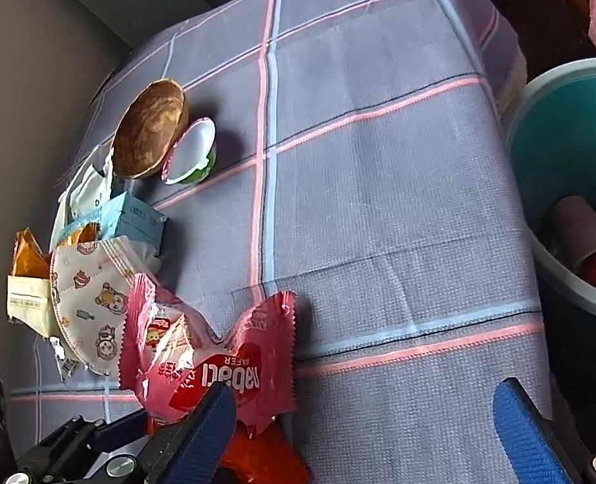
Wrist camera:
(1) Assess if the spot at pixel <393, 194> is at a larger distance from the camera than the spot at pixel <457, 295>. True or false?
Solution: True.
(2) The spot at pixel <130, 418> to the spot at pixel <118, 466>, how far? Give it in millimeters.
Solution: About 186 millimetres.
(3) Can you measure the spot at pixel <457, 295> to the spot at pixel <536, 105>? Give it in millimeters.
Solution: About 208 millimetres.
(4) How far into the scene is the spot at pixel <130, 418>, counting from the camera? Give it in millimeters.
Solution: About 231 millimetres.
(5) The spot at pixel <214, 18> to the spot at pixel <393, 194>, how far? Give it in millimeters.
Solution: About 423 millimetres.
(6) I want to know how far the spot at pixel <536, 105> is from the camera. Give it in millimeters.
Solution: About 275 millimetres.
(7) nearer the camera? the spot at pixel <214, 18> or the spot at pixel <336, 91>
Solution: The spot at pixel <336, 91>.
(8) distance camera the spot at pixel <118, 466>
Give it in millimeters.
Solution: About 73 millimetres.
